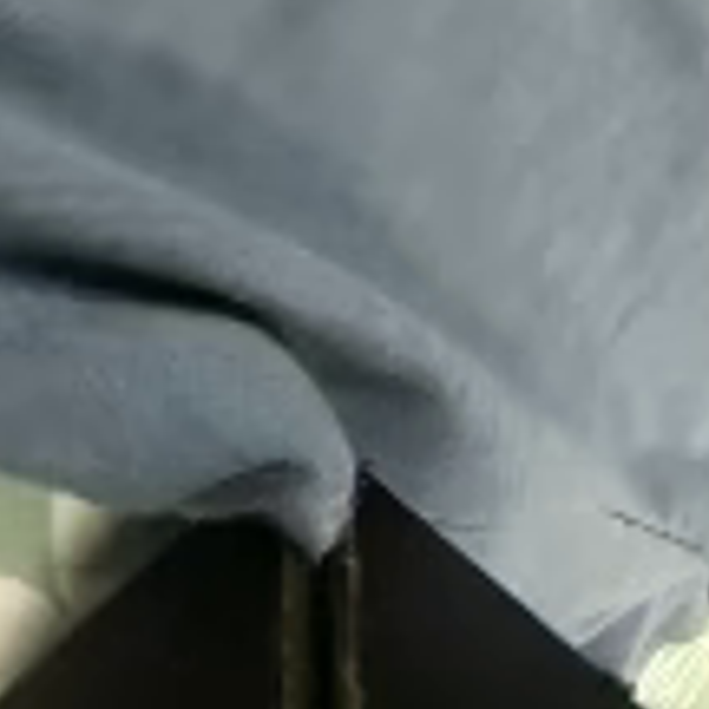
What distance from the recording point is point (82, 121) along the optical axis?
15.5 centimetres

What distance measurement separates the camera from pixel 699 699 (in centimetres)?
37.3

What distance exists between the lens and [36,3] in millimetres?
146

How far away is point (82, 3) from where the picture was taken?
14.9 centimetres

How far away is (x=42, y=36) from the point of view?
148mm

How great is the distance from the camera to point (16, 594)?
185 millimetres

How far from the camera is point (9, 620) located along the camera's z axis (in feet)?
0.61
